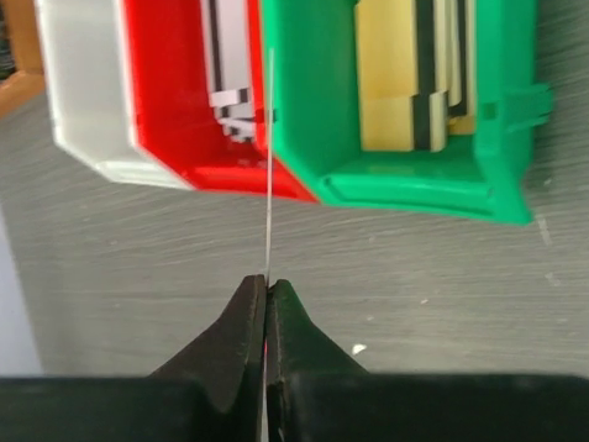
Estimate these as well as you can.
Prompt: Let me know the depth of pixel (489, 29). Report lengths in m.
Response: Approx. 0.200 m

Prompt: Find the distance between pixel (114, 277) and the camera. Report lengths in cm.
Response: Approx. 57.4 cm

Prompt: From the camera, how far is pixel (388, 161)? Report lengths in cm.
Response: Approx. 30.0 cm

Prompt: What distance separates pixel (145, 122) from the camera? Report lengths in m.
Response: Approx. 0.352 m

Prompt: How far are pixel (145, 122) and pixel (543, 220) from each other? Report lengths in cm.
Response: Approx. 24.8 cm

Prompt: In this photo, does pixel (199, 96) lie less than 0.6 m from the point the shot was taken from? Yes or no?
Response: Yes

